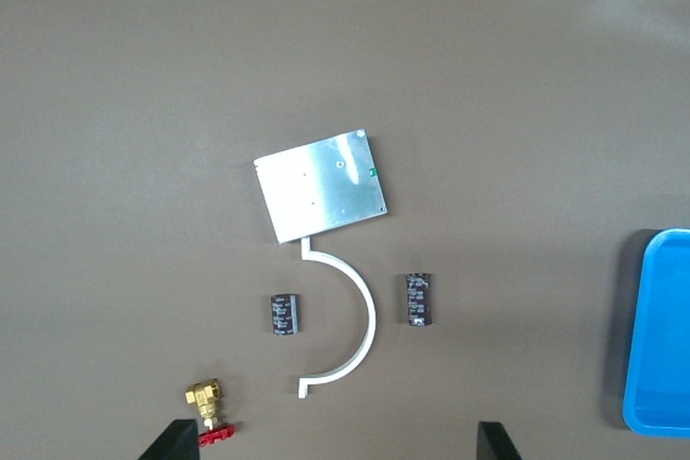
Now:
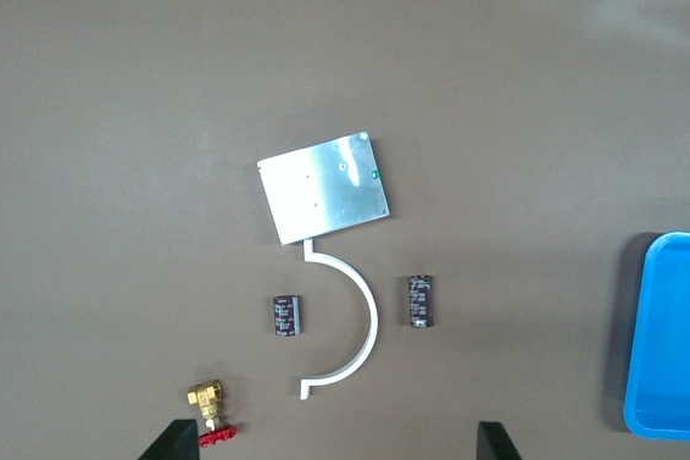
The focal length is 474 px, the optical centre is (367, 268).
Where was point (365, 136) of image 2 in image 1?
[362, 133]
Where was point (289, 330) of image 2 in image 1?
[287, 328]
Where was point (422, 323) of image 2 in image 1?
[420, 322]
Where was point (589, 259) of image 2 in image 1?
[588, 256]
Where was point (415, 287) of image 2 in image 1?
[413, 285]
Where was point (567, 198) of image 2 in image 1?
[566, 195]
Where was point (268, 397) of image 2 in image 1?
[267, 396]
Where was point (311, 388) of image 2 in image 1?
[309, 387]
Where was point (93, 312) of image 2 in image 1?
[90, 312]
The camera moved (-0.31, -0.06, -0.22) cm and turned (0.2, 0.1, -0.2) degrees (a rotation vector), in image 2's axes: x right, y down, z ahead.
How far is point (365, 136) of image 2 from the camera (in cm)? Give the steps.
Same point in image 1: (362, 133)
Lens distortion: small
With the camera's turn undone = (362, 133) rotated by (-0.2, -0.1, 0.2) degrees = (362, 135)
Parallax in x = 362 - 365 = -3 px, too small to triangulate
Depth ~ 53.4 cm
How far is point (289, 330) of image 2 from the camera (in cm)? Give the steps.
Same point in image 1: (287, 328)
Lens distortion: small
With the camera's turn undone = (287, 328) rotated by (-0.2, -0.1, 0.2) degrees = (286, 329)
Parallax in x = 286 - 289 = -3 px, too small to triangulate
Depth ~ 56.9 cm
